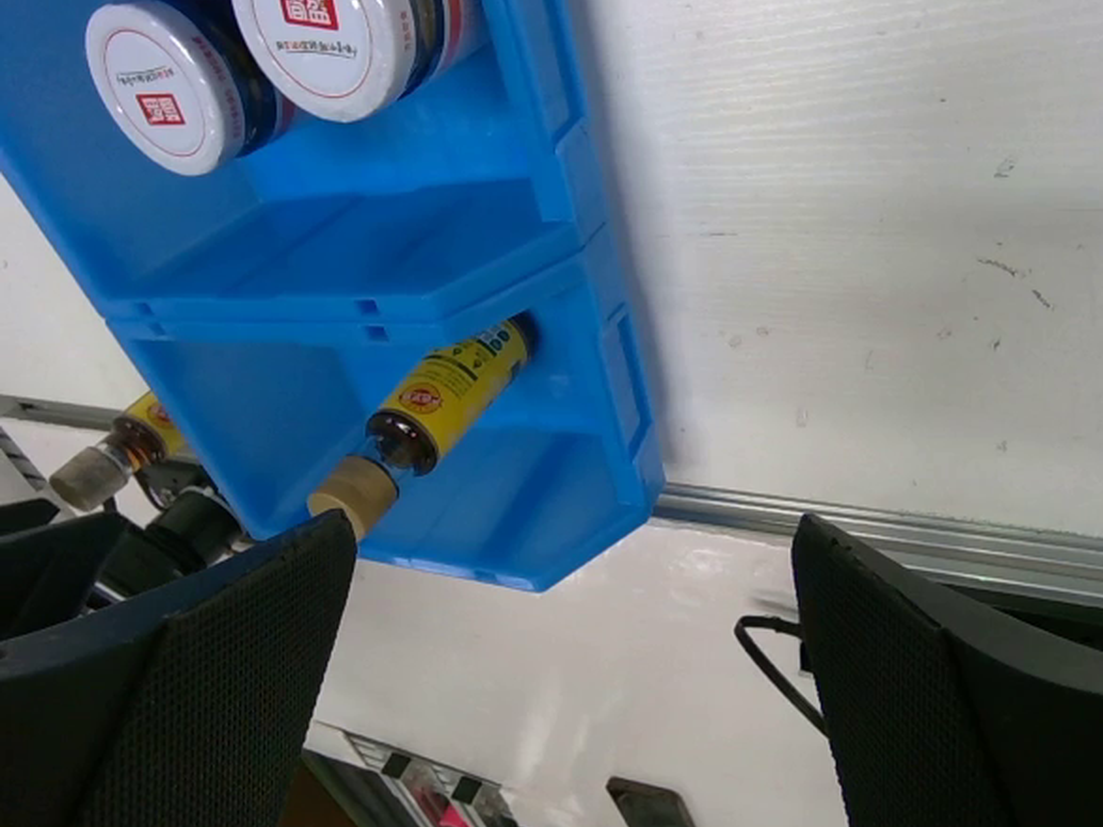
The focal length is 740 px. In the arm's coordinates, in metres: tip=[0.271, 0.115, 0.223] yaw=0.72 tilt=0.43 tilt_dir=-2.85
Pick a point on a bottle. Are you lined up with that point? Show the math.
Bottle: pixel (458, 381)
Where the gripper would land: (791, 169)
Gap right in the image ≈ -0.126 m
Gap up in the image ≈ -0.097 m
Image right, in the arm's axes = (cos(yaw), sin(yaw)) = (cos(0.72), sin(0.72)) = (0.752, 0.659)
Image up, in the arm's axes = (-sin(yaw), cos(yaw)) = (-0.659, 0.752)
Move = gap right · image right + gap up · image up = -0.126 · (0.752, 0.659) + (-0.097) · (-0.659, 0.752) = (-0.031, -0.156) m
Target = tip + move = (0.271, 0.115) + (-0.031, -0.156) = (0.240, -0.041) m
Length of the move = √((-0.031)² + (-0.156)²) = 0.159 m
Lined up (within 0.02 m)? 0.159 ≥ 0.02, so no
